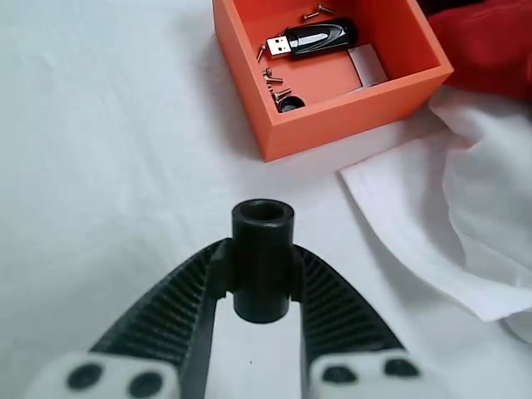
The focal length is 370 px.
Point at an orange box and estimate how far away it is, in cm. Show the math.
Position in the image: (357, 116)
Opposite edges: (235, 83), (427, 20)
Size in the image = sqrt((427 - 235)^2 + (83 - 20)^2) = 202 px
Actual size ≈ 11.4 cm
Distance = focal length * actual size / size in the image = 370 * 11.4 / 202 = 20.9 cm
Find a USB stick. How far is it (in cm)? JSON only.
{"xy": [312, 37], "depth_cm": 24.1}
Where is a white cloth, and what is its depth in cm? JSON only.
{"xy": [482, 241], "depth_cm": 20.2}
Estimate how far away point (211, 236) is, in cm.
21.5
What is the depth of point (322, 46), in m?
0.243
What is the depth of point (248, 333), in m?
0.202
